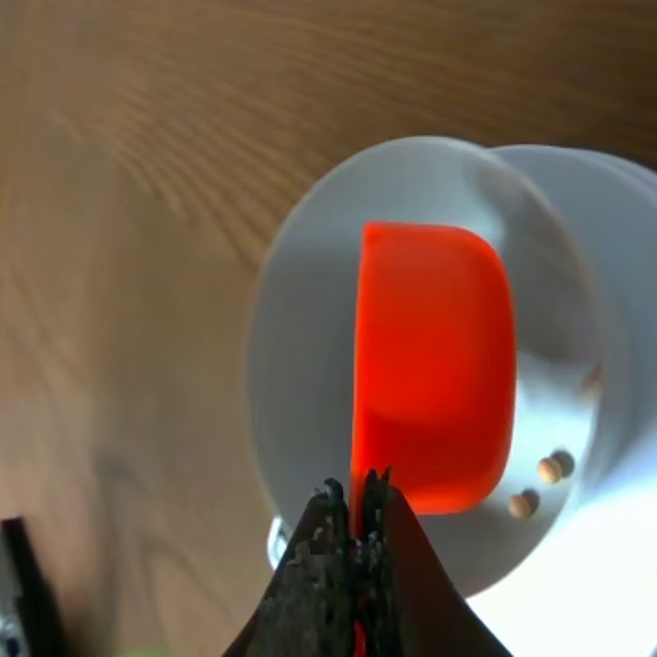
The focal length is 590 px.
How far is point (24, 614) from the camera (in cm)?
52.2
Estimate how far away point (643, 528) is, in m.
0.15
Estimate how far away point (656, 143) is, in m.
0.19
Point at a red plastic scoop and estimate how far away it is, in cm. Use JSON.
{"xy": [437, 329], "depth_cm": 10.9}
